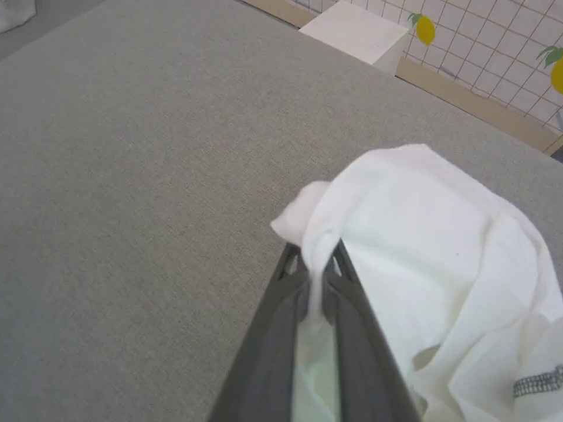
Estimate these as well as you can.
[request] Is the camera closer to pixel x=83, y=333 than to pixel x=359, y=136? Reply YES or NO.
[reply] YES
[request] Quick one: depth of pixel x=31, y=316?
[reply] ~22.2 cm
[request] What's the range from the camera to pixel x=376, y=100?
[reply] ~29.8 cm
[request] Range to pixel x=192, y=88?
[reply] ~30.9 cm
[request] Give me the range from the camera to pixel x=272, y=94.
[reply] ~30.0 cm
